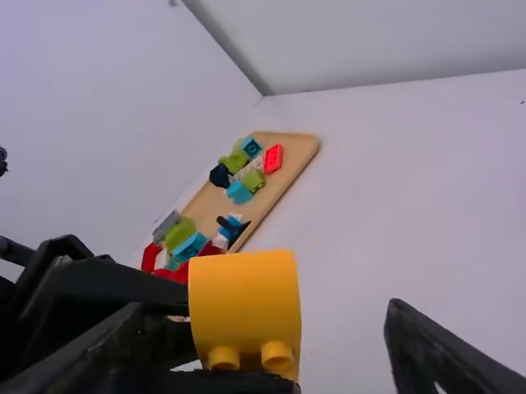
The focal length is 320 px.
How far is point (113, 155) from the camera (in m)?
0.719
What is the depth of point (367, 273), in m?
0.315
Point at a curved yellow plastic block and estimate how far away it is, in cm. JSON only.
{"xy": [244, 296], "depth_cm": 9.2}
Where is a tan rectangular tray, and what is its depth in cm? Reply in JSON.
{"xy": [295, 149], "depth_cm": 56.6}
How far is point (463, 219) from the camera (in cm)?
28.5
